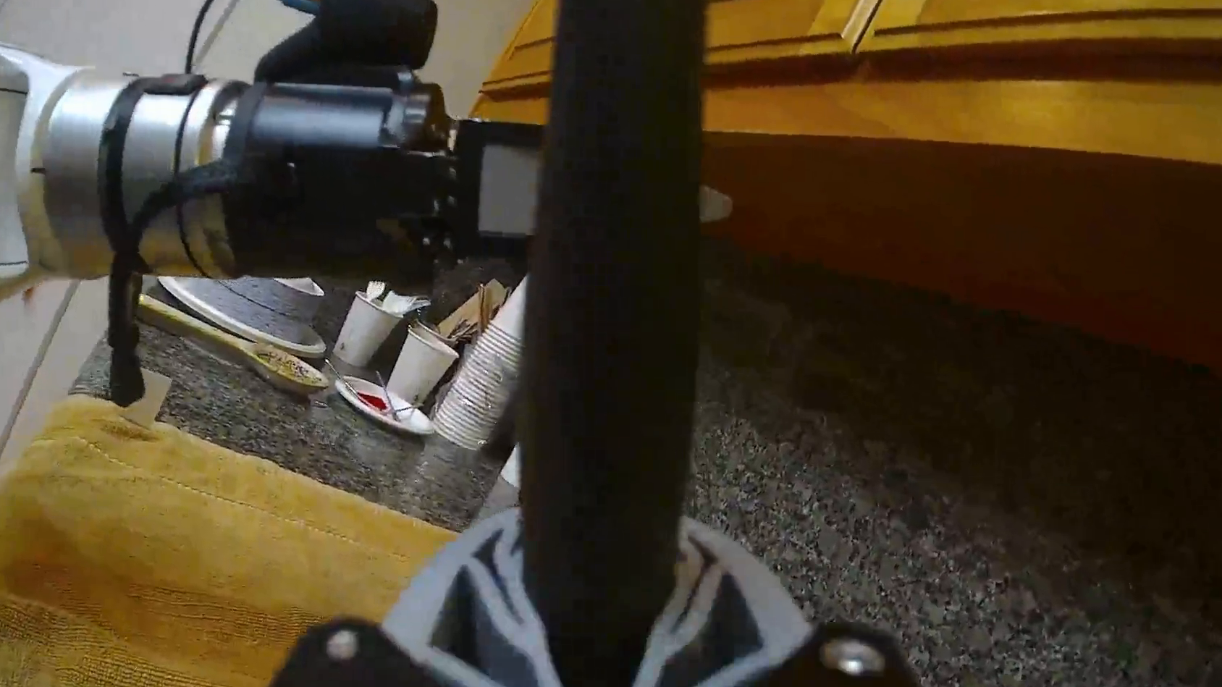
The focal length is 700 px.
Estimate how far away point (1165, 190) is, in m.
0.321
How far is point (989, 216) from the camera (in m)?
0.467
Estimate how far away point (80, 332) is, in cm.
113.3
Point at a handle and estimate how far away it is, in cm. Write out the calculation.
Location: (609, 333)
Endpoints: (530, 270), (697, 279)
Apparent size = √((697 − 530)² + (279 − 270)²) = 167 px
Physical size ≈ 1.9 cm
Depth = focal length × physical size ÷ apparent size = 700 × 1.9 ÷ 167 = 8.0 cm
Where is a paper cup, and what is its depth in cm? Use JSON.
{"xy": [429, 357], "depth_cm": 112.1}
